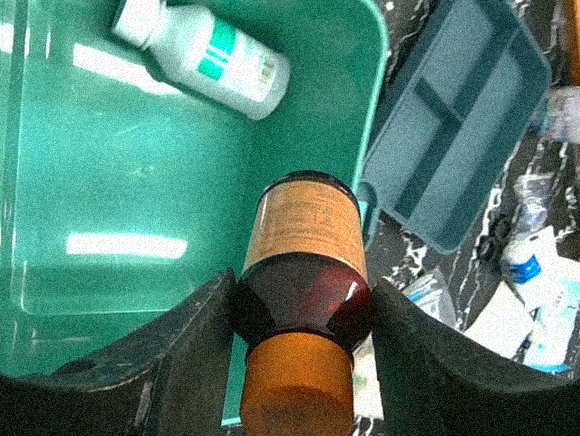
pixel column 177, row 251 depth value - 31 cm
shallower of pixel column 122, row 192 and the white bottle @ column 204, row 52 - the white bottle @ column 204, row 52
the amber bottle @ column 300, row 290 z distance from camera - 12 cm
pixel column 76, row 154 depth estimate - 27 cm
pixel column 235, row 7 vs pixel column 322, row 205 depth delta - 9 cm
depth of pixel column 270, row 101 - 27 cm
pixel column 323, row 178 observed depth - 16 cm
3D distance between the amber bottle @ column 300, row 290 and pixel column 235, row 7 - 19 cm
